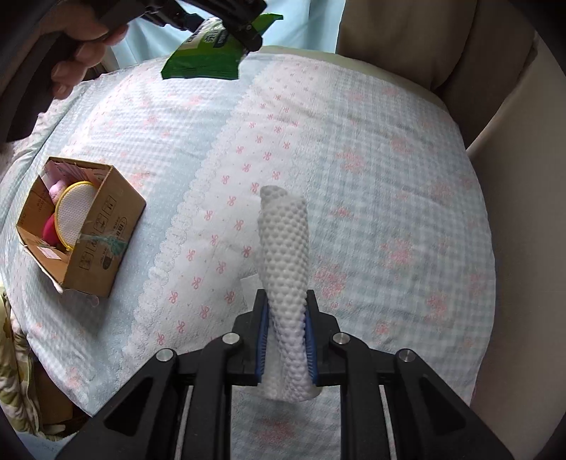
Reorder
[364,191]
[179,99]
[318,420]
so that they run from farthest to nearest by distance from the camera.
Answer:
1. [179,99]
2. [364,191]
3. [318,420]

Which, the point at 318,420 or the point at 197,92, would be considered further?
the point at 197,92

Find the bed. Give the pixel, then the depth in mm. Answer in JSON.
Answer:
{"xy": [371, 159], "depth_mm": 314}

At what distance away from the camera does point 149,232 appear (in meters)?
0.275

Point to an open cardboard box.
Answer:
(81, 226)

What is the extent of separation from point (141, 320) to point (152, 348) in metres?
0.040

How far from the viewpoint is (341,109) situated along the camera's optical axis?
358 mm

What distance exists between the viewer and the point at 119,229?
24.1cm

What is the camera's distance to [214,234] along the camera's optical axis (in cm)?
27.5

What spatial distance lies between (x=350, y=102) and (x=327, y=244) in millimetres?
321

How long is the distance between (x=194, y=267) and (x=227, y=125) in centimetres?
25.9

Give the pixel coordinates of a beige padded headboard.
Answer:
(442, 46)

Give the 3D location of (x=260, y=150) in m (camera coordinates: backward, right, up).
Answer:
(-0.324, -0.037, 0.145)

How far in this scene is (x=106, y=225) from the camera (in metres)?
0.216

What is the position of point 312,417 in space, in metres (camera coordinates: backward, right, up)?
(-0.188, 0.033, -0.204)

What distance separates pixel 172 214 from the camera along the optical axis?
0.286 metres

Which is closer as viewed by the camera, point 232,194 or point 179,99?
point 232,194

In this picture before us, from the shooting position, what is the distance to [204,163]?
31.7cm

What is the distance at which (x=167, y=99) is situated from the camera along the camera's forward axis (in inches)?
15.22

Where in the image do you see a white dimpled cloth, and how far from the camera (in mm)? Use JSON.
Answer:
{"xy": [286, 255], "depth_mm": 110}

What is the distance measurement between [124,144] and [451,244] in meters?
0.649
